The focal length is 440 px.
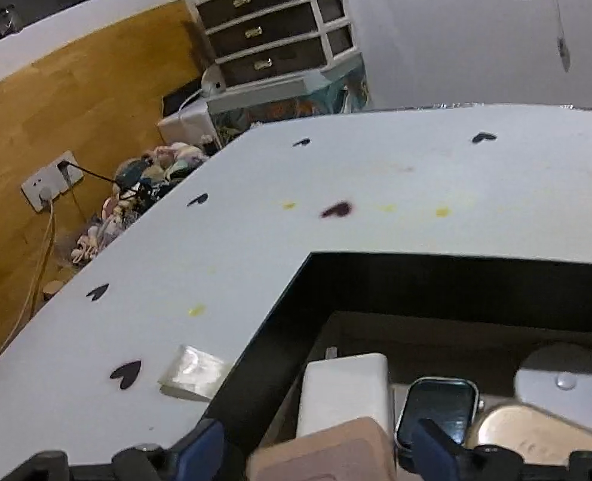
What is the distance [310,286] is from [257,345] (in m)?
0.051

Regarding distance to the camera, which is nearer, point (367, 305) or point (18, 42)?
point (367, 305)

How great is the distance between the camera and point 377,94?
1194mm

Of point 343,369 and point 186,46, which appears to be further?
point 186,46

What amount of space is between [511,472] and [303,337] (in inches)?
6.46

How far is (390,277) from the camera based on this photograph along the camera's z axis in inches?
8.82

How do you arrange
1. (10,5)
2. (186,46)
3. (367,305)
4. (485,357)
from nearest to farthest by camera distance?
1. (485,357)
2. (367,305)
3. (10,5)
4. (186,46)

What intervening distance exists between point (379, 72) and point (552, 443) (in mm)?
1168

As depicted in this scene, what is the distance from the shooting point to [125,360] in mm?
327

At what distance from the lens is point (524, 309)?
195mm

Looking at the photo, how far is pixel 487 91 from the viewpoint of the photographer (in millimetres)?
1024

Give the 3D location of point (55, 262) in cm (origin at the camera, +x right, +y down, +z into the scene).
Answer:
(-61.1, 3.2, 101.5)

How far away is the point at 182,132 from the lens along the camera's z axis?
1213 mm

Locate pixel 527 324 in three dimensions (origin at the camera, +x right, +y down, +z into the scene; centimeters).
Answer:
(11.6, 3.9, 19.9)

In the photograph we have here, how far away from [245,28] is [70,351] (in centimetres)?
92.1

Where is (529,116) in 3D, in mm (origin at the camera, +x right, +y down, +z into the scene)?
(276, -161, 473)

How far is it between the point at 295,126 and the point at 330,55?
0.452 meters

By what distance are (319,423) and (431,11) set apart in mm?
1090

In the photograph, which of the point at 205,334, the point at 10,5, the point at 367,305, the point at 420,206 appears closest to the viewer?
the point at 367,305

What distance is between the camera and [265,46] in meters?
1.036

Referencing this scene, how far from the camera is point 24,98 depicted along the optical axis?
3.030 feet

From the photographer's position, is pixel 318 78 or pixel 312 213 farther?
pixel 318 78

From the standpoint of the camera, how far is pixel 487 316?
0.208 metres
